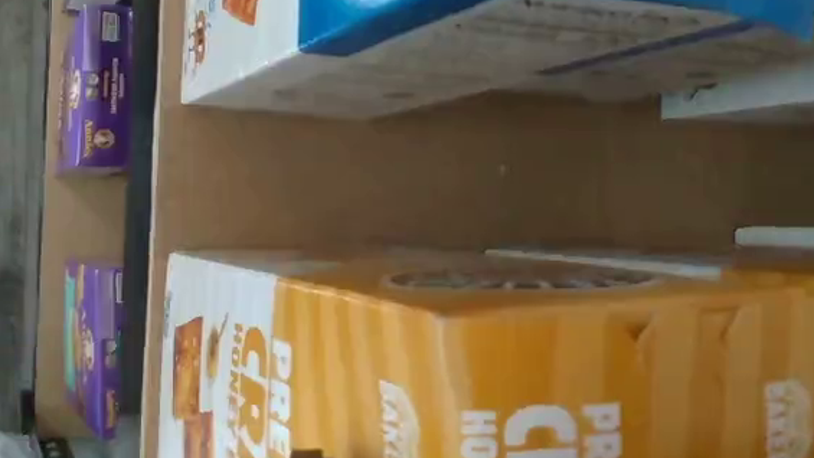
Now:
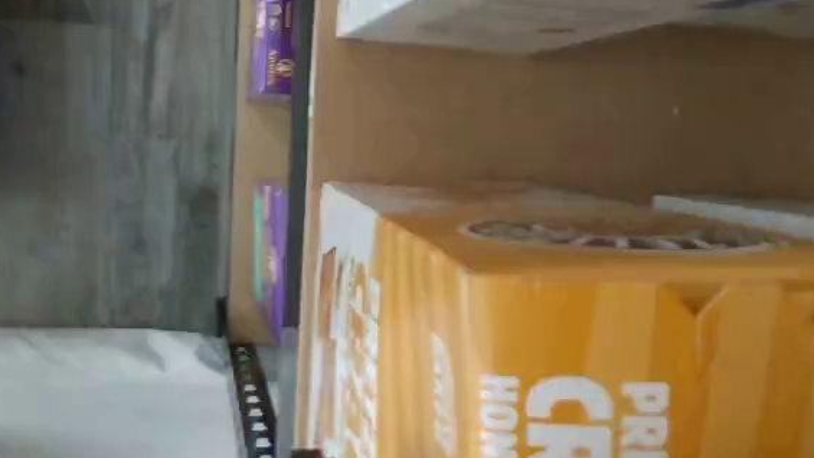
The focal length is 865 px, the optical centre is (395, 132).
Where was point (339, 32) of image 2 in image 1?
[185, 99]
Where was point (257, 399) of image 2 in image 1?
out of view
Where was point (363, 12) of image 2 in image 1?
[213, 78]
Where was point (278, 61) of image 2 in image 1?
[96, 132]
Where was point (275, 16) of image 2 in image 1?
[92, 86]
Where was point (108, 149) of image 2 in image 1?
out of view
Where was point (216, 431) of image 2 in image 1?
out of view
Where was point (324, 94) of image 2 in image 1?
[169, 161]
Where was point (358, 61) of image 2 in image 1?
[203, 128]
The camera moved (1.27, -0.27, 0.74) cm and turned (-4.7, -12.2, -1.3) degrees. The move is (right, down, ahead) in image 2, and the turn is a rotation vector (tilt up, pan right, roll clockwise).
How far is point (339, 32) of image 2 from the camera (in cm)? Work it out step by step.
In image 1: (185, 99)
Lens distortion: small
Without the rotation = (185, 99) rotated by (4.7, 12.2, 1.3) degrees = (374, 27)
Disparity in x = 374 - 339 = 35 px
Pixels from centre = 374 - 395 = -21 px
Depth = (focal length * move right - pixels from centre * move ahead) / disparity = (865 * 1.27 - (-21) * 0.74) / 35 = (1098.55 - (-15.54)) / 35 = 1114.09 / 35 = 31.8 cm
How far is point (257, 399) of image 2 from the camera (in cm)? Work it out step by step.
In image 1: out of view, so can't triangulate
Estimated depth ≈ 75.9 cm
